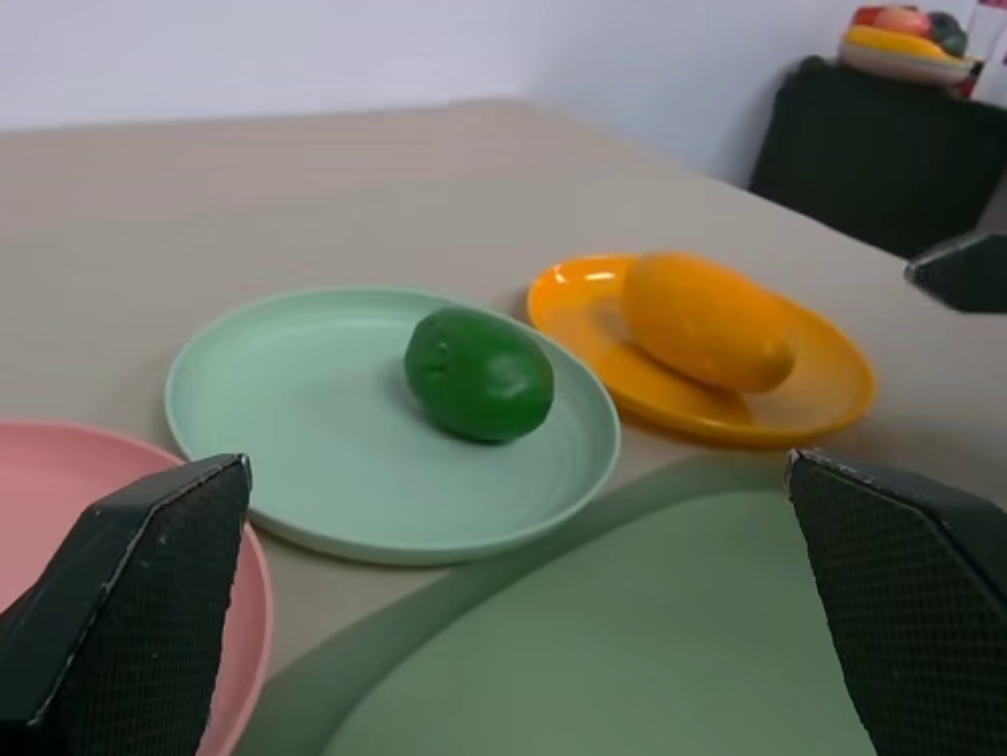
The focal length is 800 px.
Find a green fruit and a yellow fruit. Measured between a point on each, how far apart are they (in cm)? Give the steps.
Green fruit: pixel (478, 375), depth ≈ 33.2 cm
Yellow fruit: pixel (701, 317), depth ≈ 38.4 cm
Gap across the image ≈ 11.4 cm
Depth gap = 38.4 − 33.2 = 5.2 cm
Distance = √(gap across the image² + depth gap²) = √(11.4² + 5.2²) = 12.5 cm
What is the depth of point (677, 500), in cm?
33.6
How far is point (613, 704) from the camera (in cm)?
24.3
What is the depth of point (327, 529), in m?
0.287
